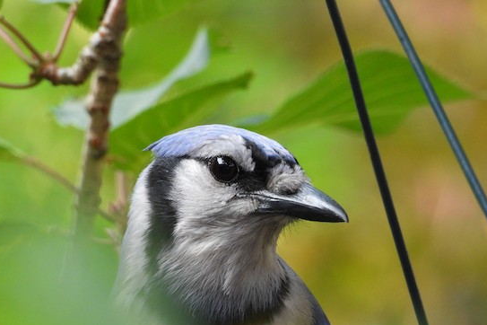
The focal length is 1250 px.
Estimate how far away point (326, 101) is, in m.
0.40
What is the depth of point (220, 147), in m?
0.38
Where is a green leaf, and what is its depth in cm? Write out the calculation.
Location: (377, 88)
Opposite edges: (240, 122), (472, 93)
Span in pixels = sqrt((472 - 240)**2 + (122 - 93)**2) = 234 px
True span ~ 7.5 cm
Depth = focal length * true span / span in pixels = 1250 * 7.5 / 234 = 40.1 cm
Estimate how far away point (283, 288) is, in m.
0.40
